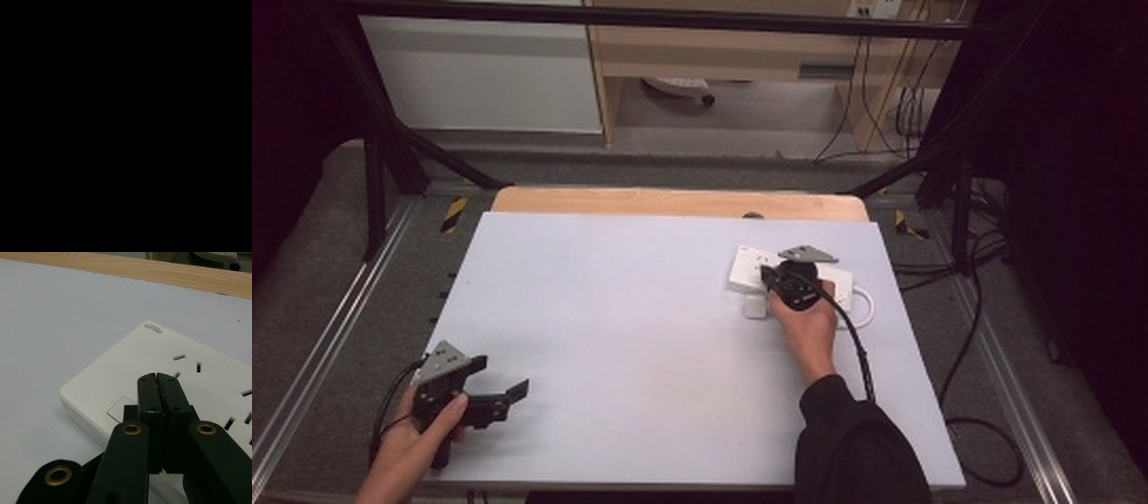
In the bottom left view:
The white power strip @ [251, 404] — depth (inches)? About 4.5 inches.
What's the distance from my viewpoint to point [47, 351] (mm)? 193 millimeters from the camera.
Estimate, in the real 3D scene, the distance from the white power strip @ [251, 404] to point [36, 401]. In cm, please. About 13.5 centimeters.
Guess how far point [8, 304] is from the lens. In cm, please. Roughly 24.9 centimeters.
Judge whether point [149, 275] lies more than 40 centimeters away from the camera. Nope.
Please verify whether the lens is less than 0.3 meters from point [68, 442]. Yep.
